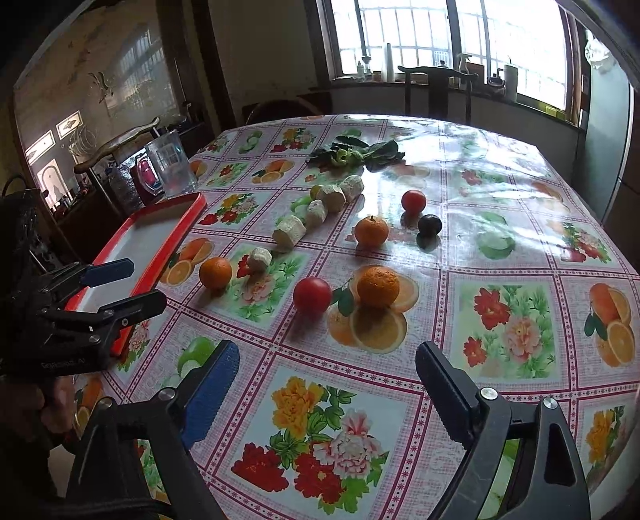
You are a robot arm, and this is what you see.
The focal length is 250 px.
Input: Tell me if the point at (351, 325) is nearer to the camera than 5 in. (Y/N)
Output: N
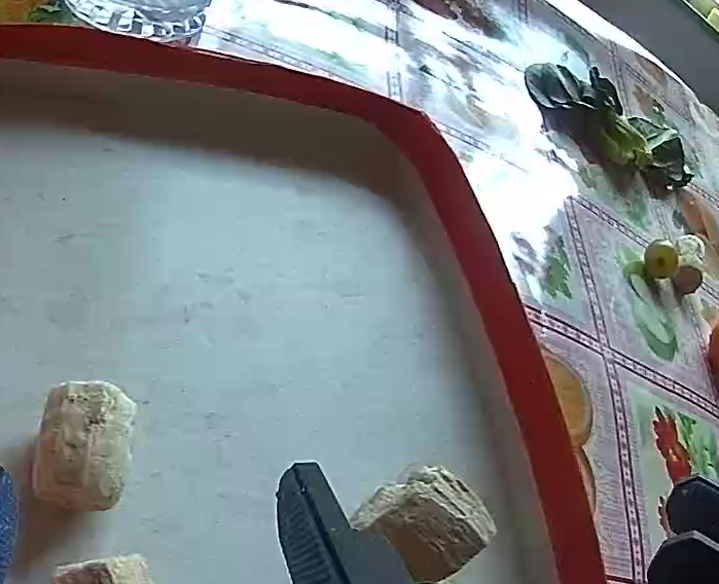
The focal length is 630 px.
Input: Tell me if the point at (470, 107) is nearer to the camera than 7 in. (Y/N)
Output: N
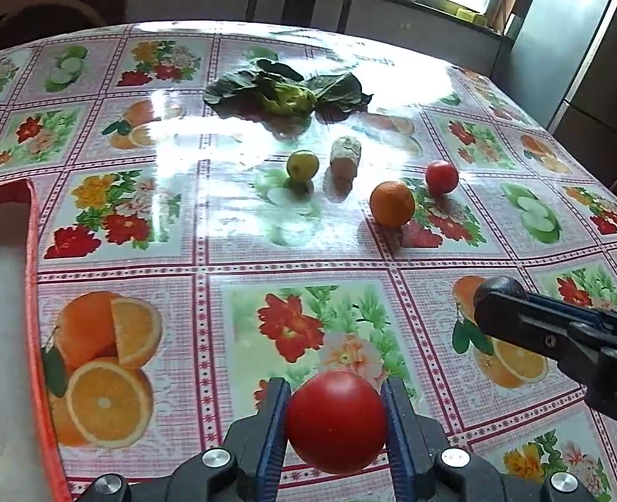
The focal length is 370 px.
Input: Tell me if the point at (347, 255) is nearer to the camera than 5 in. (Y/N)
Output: N
